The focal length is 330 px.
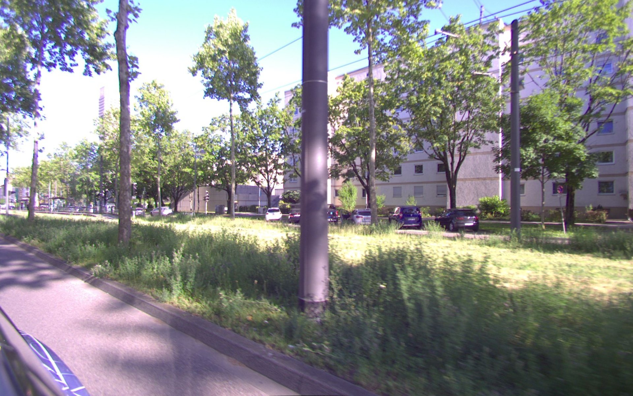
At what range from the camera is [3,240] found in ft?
47.0

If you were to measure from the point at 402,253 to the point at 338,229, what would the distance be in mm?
6259

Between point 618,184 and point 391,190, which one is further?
point 391,190

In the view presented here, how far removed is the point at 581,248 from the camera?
9.52m

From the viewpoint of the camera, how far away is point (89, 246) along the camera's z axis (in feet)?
26.9

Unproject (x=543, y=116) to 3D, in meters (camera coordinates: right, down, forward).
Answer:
(12.54, -4.20, 17.81)

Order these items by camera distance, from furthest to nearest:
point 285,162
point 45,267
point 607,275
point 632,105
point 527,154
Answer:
point 285,162
point 632,105
point 527,154
point 45,267
point 607,275

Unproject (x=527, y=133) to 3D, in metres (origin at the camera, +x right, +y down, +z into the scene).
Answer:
(12.80, -3.62, 19.46)

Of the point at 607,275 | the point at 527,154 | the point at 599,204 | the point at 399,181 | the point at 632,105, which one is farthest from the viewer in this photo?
the point at 399,181

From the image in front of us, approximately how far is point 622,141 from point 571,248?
29159 millimetres

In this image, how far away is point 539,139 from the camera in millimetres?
17815

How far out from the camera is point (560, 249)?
32.2ft

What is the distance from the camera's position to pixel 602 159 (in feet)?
61.6

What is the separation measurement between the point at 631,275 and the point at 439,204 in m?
35.0

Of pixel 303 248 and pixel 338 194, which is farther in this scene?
pixel 338 194

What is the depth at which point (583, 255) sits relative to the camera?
899 centimetres

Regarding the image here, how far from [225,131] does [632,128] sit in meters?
48.9

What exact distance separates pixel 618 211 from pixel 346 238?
30.8m

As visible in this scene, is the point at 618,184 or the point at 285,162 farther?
the point at 285,162

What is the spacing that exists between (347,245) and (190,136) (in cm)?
6088

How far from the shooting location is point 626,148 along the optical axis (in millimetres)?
29545

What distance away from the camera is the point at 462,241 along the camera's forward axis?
11.5 meters

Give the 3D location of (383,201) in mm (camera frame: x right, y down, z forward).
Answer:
(8891, 594, 40376)
